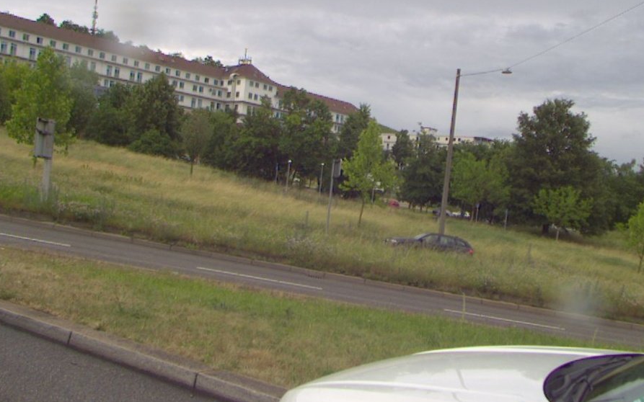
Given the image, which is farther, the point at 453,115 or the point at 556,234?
the point at 556,234

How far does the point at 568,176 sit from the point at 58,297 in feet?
234

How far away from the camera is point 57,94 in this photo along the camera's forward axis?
146 ft

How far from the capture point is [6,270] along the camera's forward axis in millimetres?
10285

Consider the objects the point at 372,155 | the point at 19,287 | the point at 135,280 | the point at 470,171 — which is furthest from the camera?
the point at 470,171

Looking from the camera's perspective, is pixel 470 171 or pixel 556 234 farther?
pixel 556 234

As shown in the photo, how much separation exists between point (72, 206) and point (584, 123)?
222 feet

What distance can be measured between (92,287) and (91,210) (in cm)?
1215

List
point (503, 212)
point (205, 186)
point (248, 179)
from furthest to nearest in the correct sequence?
1. point (248, 179)
2. point (503, 212)
3. point (205, 186)

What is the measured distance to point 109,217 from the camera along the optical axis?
21233 mm

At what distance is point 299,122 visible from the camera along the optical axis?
3137 inches

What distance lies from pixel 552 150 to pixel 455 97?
3733cm

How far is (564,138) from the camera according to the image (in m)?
75.1

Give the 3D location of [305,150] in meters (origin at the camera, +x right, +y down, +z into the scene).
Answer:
(-1.78, -5.44, 79.59)

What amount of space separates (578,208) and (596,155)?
408 inches

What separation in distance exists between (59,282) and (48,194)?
12647 mm

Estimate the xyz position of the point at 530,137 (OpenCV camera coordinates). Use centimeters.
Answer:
(2258, -665, 7623)

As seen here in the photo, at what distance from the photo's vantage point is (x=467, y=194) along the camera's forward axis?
226ft

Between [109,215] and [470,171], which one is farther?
[470,171]

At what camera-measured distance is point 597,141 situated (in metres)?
75.9

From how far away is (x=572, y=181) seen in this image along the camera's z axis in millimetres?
73291

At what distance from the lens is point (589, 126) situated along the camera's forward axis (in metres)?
77.1

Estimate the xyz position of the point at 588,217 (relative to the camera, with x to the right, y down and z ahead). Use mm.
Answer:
(25730, 1473, 67930)
